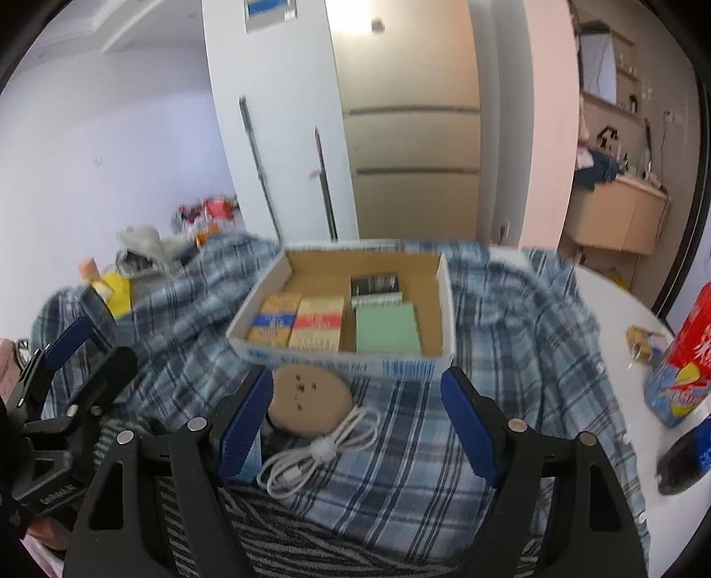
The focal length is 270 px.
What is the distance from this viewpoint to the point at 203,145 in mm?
2559

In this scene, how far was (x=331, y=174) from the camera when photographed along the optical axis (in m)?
1.525

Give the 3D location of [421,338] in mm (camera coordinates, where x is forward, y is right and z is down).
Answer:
(302, 76, 47)

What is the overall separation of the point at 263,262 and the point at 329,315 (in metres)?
0.226

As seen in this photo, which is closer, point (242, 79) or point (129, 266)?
point (129, 266)

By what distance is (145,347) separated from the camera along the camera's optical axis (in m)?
0.303

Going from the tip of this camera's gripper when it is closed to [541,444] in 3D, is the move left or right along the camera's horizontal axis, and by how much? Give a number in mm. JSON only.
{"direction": "right", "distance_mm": 57}

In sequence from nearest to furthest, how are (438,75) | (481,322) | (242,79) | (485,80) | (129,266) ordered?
1. (481,322)
2. (129,266)
3. (438,75)
4. (485,80)
5. (242,79)

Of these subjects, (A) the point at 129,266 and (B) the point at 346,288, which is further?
(A) the point at 129,266

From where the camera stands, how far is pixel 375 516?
0.532ft

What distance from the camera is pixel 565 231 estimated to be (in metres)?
1.108

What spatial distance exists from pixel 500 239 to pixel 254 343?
1510 millimetres

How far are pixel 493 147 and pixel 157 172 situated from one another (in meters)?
2.991

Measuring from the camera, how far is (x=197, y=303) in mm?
373

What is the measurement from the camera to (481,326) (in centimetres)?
30.8

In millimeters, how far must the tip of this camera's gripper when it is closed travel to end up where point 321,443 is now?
113

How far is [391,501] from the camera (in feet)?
0.559

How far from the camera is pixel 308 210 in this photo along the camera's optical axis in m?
1.706

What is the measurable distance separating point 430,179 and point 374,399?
0.945 metres

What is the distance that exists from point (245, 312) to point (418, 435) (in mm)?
240

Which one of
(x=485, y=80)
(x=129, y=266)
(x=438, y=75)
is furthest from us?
(x=485, y=80)

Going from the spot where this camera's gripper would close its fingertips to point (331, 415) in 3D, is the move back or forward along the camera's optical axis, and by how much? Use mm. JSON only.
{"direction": "forward", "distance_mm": 89}

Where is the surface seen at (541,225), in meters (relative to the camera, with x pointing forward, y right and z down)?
(1.041, 0.885, -0.337)

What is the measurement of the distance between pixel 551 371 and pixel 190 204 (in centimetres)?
340.1

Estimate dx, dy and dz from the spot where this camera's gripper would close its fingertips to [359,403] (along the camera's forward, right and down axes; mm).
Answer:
(122, 4, 66)

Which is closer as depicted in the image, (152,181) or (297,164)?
(297,164)

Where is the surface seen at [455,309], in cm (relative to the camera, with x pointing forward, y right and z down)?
(33.6, 13.1, 1.6)
